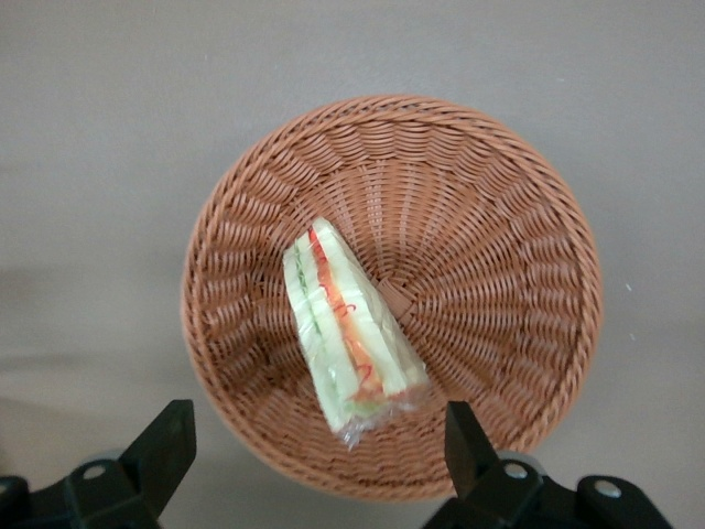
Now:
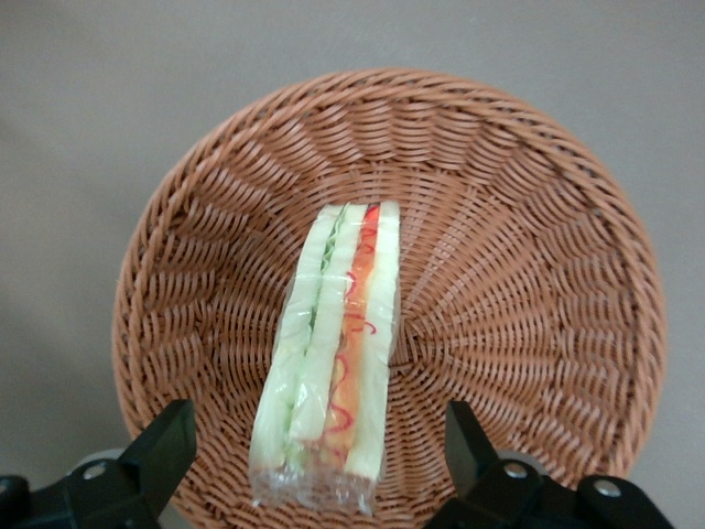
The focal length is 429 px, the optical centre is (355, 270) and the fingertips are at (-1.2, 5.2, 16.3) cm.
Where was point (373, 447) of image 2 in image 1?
[393, 373]
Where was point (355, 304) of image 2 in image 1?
[335, 300]
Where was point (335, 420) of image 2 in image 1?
[362, 373]
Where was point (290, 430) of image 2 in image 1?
[338, 397]
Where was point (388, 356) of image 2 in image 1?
[372, 315]
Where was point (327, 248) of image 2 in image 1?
[300, 279]
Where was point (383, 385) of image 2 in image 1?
[376, 333]
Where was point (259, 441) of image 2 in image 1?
[328, 417]
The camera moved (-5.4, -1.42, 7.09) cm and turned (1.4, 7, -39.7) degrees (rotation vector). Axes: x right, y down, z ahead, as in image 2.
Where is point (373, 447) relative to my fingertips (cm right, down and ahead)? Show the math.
Same point in image 1: (393, 373)
Lens distortion: small
With the camera's turn undone = (393, 373) rotated by (-1.4, -7, 39.7) degrees = (266, 367)
Shift in x = 266 − 373 = -107 px
Pixels from centre = 266 − 355 = -89 px
Depth = (focal length × move right − pixels from centre × move ahead) / shift = (429 × (-5.4) − (-89) × 7.09) / (-107) = (-2316.6 − (-631.01)) / (-107) = -1685.59 / (-107) = 15.8 cm
Right of the camera = (x − centre x) × depth / focal length = (373 − 355) × 15.8 / 429 = 0.7 cm
Down from the camera = (y − centre y) × depth / focal length = (447 − 270) × 15.8 / 429 = 6.5 cm
From the fingertips = (right, down, depth) − fingertips = (0.7, 6.5, 15.8) − (-1.2, 5.2, 16.3) = (1.9, 1.3, -0.5) cm
Would the fingertips close on that exact spot? maybe
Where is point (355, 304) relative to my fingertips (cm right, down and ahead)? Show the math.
Same point in image 1: (335, 300)
Lens distortion: small
With the camera's turn undone = (335, 300) rotated by (-1.4, -7, 39.7) degrees = (268, 273)
Shift in x = 268 − 355 = -87 px
Pixels from centre = 268 − 355 = -87 px
Depth = (focal length × move right − pixels from centre × move ahead) / shift = (429 × (-5.4) − (-87) × 7.09) / (-87) = (-2316.6 − (-616.83)) / (-87) = -1699.77 / (-87) = 19.5 cm
Right of the camera = (x − centre x) × depth / focal length = (355 − 355) × 19.5 / 429 = 0.0 cm
Down from the camera = (y − centre y) × depth / focal length = (304 − 270) × 19.5 / 429 = 1.5 cm
From the fingertips = (right, down, depth) − fingertips = (0.0, 1.5, 19.5) − (-1.2, 5.2, 16.3) = (1.2, -3.7, 3.2) cm
Would the fingertips close on that exact spot? no
